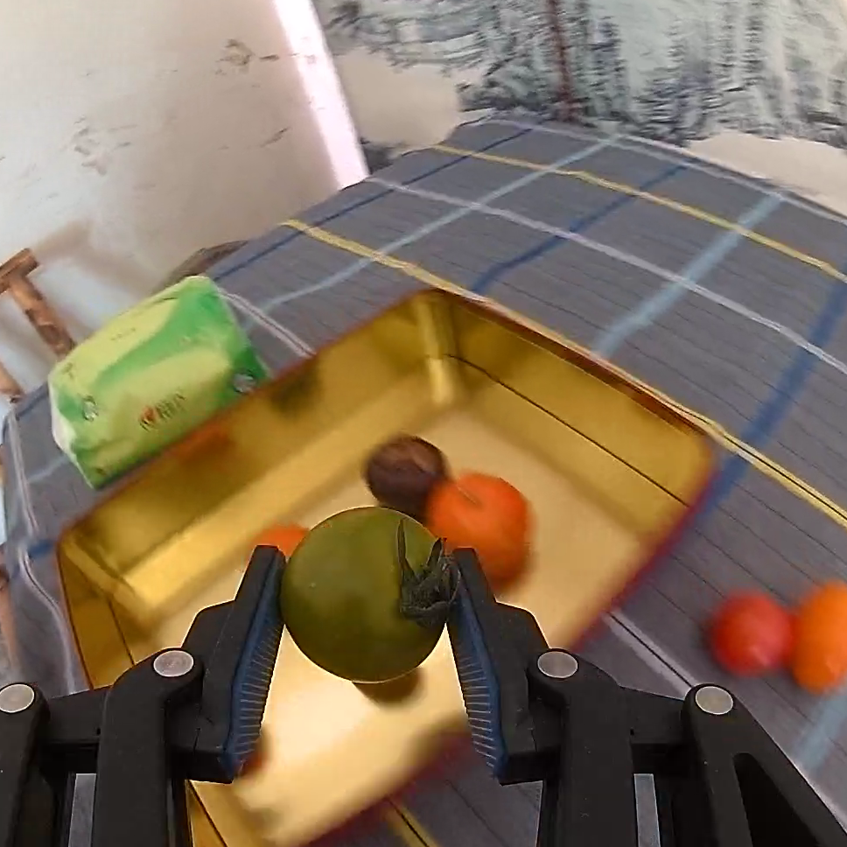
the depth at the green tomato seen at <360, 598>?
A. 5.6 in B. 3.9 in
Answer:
B
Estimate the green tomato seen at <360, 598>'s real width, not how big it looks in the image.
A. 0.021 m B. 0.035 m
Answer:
B
